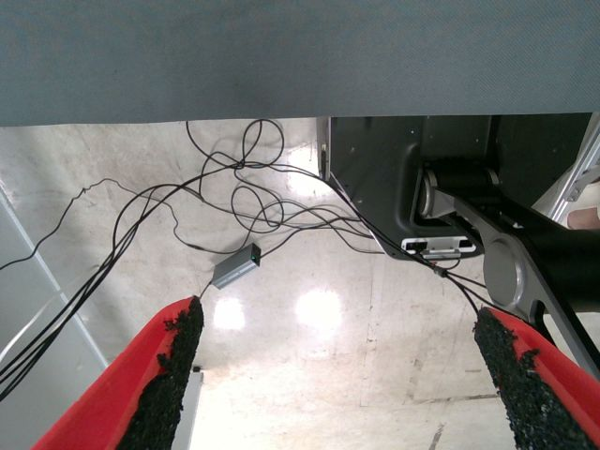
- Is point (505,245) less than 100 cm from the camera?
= Yes
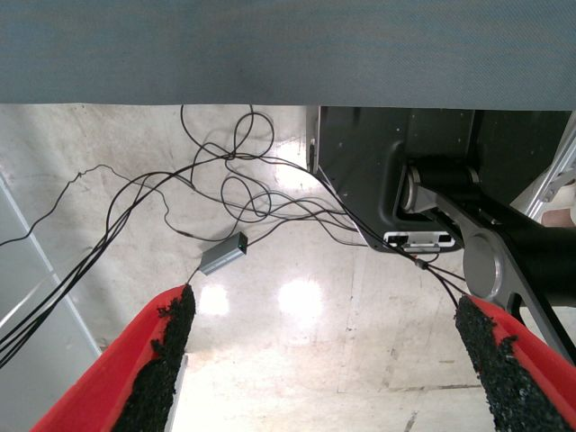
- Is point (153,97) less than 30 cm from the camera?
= Yes
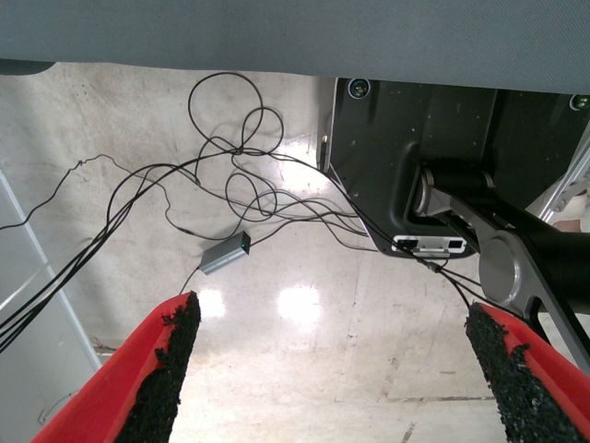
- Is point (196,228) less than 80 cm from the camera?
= No
